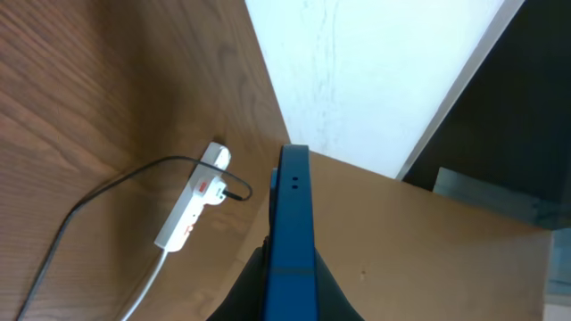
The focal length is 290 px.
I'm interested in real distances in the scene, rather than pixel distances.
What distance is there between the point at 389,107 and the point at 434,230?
1.356 ft

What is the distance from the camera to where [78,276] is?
14.47 inches

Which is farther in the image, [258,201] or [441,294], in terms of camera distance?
[258,201]

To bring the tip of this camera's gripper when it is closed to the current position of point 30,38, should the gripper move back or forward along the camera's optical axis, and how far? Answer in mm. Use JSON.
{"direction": "forward", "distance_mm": 138}

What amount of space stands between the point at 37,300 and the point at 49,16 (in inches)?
12.02

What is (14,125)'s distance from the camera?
0.246 m

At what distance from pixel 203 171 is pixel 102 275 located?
0.212m

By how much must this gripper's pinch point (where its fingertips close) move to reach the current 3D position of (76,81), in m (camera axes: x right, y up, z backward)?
(-0.205, 0.111, -0.183)

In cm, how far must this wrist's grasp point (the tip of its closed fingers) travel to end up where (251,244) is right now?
84.7

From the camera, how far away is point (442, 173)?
841 mm

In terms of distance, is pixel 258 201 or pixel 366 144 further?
pixel 258 201

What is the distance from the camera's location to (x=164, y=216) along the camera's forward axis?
489 mm

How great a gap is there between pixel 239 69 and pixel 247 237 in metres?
0.551

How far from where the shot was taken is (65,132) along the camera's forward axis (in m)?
0.286

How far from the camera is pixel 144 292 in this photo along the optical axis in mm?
502

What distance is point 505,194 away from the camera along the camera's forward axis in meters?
0.792

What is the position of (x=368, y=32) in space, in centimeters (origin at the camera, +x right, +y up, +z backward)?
(12.0, 19.2, -43.1)

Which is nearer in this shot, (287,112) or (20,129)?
(20,129)

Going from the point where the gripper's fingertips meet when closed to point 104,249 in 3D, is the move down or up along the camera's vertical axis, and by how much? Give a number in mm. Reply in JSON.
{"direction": "down", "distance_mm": 87}

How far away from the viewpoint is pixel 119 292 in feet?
1.481

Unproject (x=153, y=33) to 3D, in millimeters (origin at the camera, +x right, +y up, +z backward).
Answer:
(-158, 150, -338)

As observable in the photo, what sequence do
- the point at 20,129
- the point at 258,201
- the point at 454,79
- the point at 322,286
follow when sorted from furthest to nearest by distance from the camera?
the point at 258,201, the point at 454,79, the point at 20,129, the point at 322,286

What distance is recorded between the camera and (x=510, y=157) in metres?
0.635

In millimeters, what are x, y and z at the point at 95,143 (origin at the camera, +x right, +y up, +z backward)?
(-215, 20, -321)

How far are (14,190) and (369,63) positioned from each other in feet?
1.602

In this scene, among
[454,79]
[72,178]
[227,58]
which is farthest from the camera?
[227,58]

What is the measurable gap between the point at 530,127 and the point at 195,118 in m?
0.602
